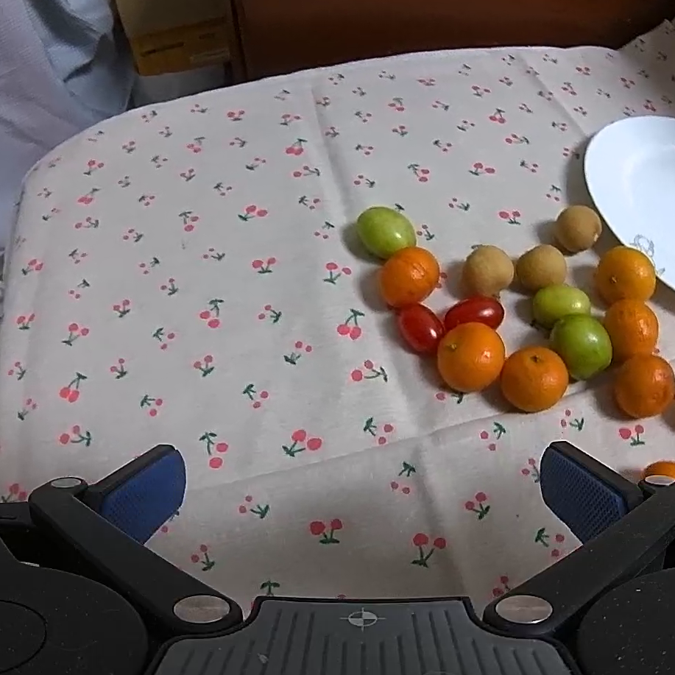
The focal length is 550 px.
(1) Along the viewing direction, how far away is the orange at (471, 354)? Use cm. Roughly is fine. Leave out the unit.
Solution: 25
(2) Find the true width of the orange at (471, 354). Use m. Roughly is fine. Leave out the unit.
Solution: 0.03
